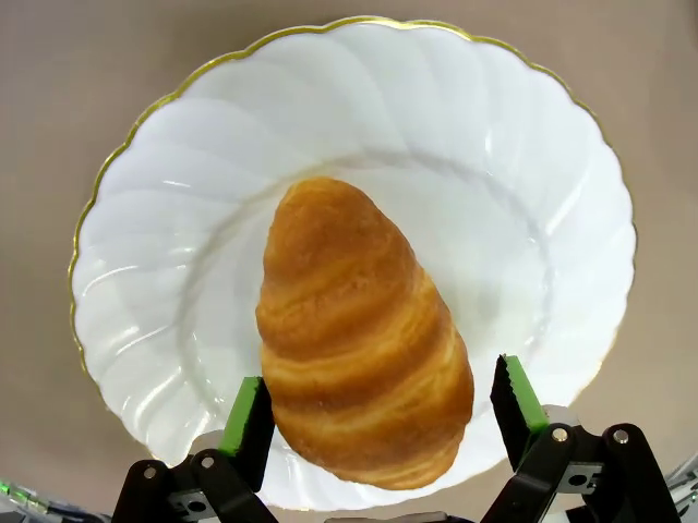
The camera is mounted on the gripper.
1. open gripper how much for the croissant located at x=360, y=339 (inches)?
Maybe 2.4 in.
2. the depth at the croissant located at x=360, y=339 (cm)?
Approximately 10.3 cm.
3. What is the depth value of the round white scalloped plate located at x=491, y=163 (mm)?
Its depth is about 112 mm.
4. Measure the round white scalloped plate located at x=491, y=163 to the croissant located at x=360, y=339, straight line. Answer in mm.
Around 65 mm.
